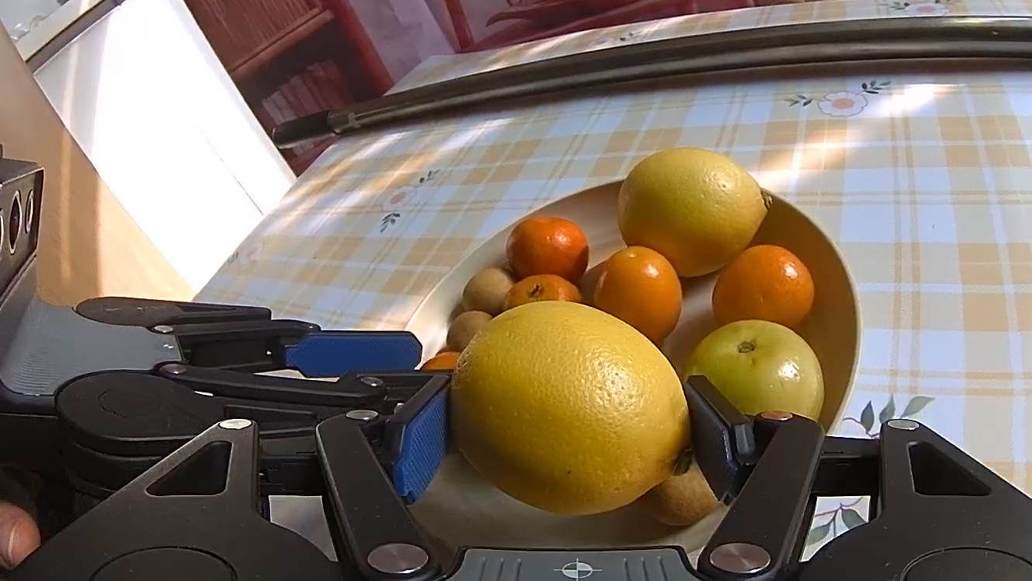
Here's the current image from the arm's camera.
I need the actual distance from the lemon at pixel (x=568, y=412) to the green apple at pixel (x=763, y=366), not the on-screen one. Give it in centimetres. Looks like 8.0 centimetres.
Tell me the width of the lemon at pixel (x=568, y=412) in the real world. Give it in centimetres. roughly 5.2 centimetres
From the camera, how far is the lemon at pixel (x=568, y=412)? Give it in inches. The camera is 4.3 inches from the lemon at pixel (x=568, y=412).
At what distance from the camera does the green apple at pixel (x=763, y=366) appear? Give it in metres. 0.165 metres.
